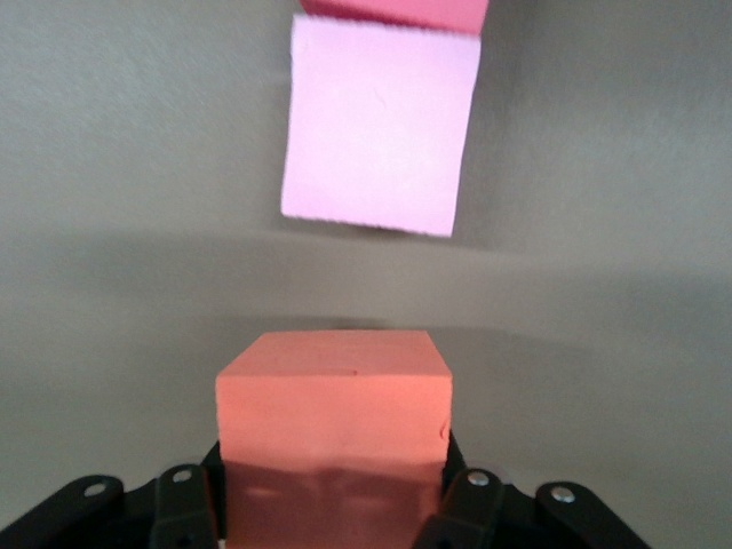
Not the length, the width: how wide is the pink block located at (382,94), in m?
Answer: 0.059 meters
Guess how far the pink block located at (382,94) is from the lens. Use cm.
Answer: 14.5 centimeters
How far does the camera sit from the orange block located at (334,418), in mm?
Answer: 114 millimeters
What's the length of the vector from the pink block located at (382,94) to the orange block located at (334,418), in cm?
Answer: 10.2 centimeters
